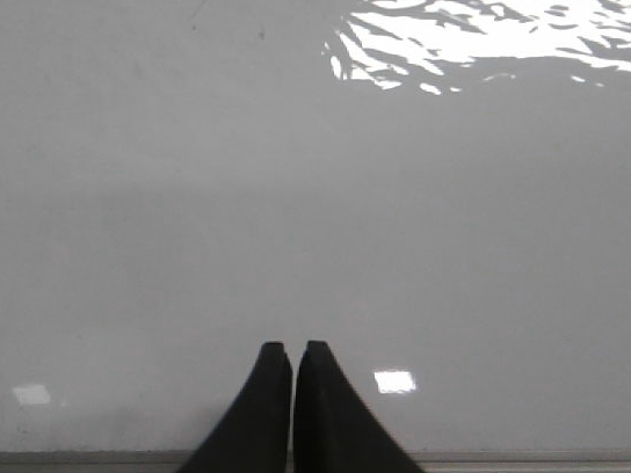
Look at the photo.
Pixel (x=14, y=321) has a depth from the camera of 15.5 cm.
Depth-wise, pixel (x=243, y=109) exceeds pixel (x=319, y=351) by 5.1 cm.
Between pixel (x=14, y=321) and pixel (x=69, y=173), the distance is 4.3 cm.
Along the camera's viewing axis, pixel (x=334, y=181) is 15.6 cm out.
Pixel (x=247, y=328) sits 15.3 cm from the camera.
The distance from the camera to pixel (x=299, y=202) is 15.6 cm.
